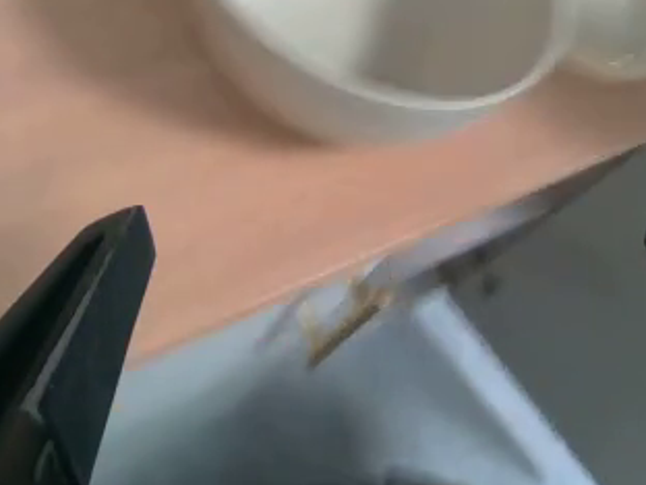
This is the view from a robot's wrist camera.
Prompt: How far is point (346, 189) away from point (332, 401)?
A. 817 millimetres B. 1709 millimetres
Response: A. 817 millimetres

Prompt: From the camera, how far is point (317, 233)?
A. 1993 millimetres B. 502 millimetres C. 252 millimetres D. 1000 millimetres
Response: C. 252 millimetres

Prompt: What is the depth value of point (446, 177)?
A. 284 millimetres B. 609 millimetres C. 416 millimetres
Response: A. 284 millimetres

Prompt: ok so point (332, 401) and point (346, 189), which one is further away from the camera in this shot
A. point (332, 401) B. point (346, 189)
Response: A. point (332, 401)

Prompt: Estimate how far point (446, 177) lies from point (419, 38) in the physical scene.
A. 113 millimetres B. 65 millimetres
Response: B. 65 millimetres

Prompt: Say the depth of point (446, 30).
A. 432 millimetres B. 201 millimetres C. 634 millimetres D. 294 millimetres
Response: D. 294 millimetres

Prompt: Guess how far point (419, 38) is from the lens.
A. 453 millimetres B. 297 millimetres
Response: B. 297 millimetres

Prompt: Depth of point (427, 36) from the viewer?
A. 139 millimetres B. 296 millimetres
Response: B. 296 millimetres

